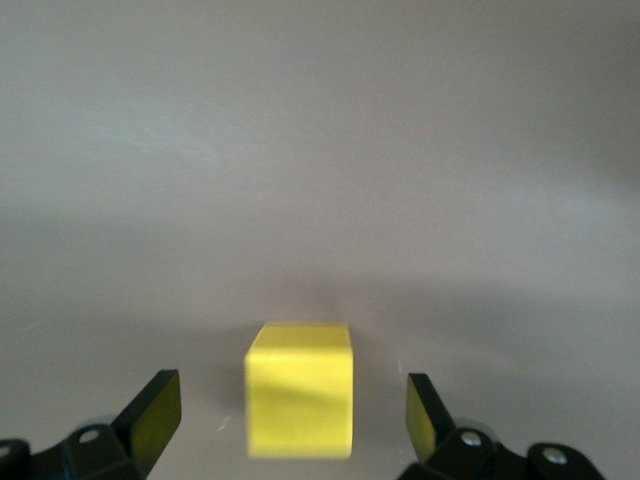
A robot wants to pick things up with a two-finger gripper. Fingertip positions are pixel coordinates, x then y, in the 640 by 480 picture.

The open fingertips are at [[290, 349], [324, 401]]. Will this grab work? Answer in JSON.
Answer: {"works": false, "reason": "too_narrow"}

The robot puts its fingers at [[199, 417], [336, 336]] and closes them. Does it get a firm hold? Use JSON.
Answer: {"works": false, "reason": "finger_hits_object"}

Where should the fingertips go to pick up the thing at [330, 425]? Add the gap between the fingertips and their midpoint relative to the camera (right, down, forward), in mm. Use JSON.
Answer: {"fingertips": [[239, 377], [369, 378]], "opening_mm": 71, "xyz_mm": [-10, 74, 210]}

